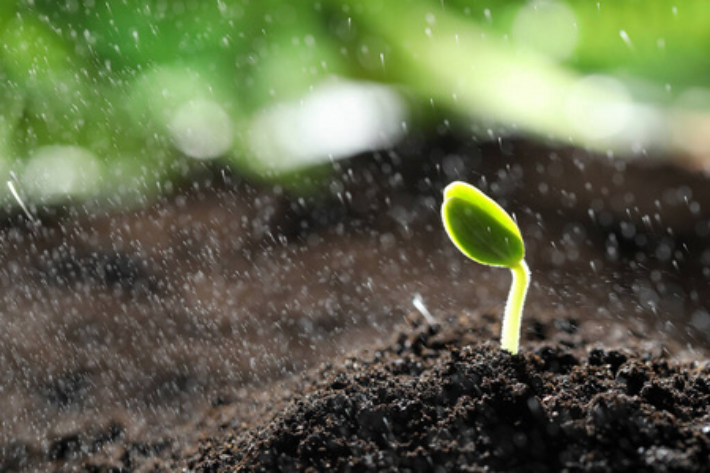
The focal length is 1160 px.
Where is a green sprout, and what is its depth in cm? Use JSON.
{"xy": [489, 246], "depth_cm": 25.7}
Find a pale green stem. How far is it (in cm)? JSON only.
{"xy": [515, 308], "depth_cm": 26.6}
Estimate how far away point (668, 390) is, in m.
0.251
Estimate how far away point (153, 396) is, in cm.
35.2
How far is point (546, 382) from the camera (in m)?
0.256
